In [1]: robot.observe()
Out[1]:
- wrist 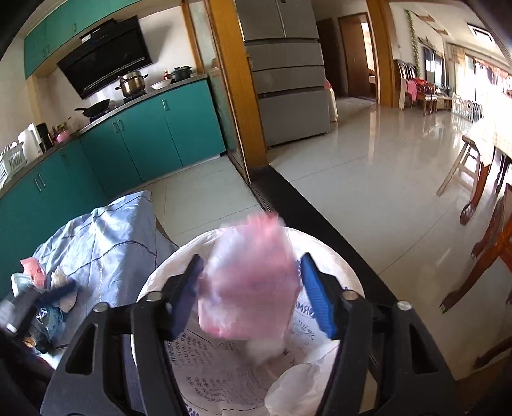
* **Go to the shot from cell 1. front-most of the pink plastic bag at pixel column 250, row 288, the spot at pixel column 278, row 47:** the pink plastic bag at pixel column 250, row 288
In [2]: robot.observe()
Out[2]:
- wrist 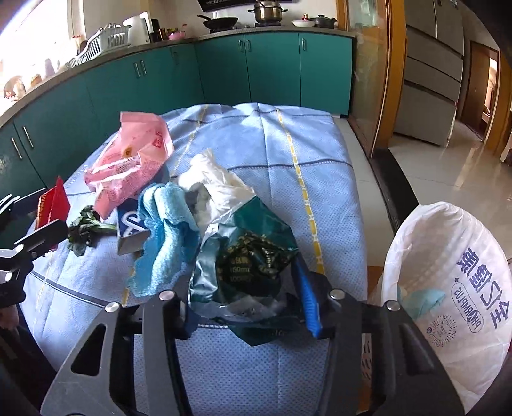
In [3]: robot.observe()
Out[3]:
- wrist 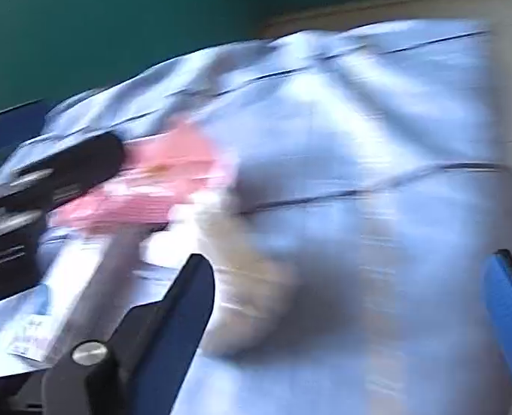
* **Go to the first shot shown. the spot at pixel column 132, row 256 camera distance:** 11.3 inches
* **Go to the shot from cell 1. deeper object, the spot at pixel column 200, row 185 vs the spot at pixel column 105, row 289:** the spot at pixel column 200, row 185
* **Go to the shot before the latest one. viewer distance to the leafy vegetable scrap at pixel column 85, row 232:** 6.5 inches
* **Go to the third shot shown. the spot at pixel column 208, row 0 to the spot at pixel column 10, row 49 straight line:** 32.4 inches
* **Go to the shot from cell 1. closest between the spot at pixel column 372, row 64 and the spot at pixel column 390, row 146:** the spot at pixel column 390, row 146
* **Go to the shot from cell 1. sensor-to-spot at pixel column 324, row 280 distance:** 3.4 inches
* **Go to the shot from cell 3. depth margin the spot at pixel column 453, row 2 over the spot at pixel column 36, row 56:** 20.2 inches
